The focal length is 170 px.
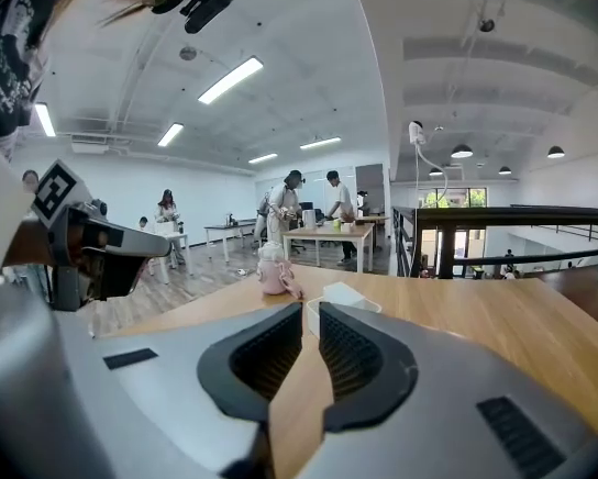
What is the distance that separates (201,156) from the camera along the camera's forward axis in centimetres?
470.7

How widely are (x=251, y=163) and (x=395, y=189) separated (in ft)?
18.02

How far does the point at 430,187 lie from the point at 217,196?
703.3 centimetres

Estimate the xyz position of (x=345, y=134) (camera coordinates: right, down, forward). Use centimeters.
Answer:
(146.5, -333.5, 456.8)

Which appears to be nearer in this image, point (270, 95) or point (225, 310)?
point (225, 310)

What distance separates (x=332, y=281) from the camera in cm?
61.3

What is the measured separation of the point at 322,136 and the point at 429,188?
387.8 centimetres

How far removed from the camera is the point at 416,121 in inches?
22.48

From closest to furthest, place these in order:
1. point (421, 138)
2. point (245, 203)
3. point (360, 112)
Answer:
point (421, 138)
point (360, 112)
point (245, 203)

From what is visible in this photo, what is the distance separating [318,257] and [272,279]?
2352 mm

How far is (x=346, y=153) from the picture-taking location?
184.24 inches

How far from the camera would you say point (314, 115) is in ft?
12.70

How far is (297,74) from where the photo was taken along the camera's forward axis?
7.731ft

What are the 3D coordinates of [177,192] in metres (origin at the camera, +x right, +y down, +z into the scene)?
(-3.746, -1.363, 4.391)

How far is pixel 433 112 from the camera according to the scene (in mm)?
2653

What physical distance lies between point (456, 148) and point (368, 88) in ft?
7.65

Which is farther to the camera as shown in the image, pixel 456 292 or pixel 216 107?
pixel 216 107

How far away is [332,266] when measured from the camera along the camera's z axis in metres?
2.97

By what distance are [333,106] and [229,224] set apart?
3.95m

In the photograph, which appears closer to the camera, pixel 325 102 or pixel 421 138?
pixel 421 138

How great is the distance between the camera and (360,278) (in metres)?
0.62

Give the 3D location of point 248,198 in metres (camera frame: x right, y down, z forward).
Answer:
(-1.940, -1.568, 6.171)

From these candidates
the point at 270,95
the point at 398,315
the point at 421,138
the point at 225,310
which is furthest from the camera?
the point at 270,95
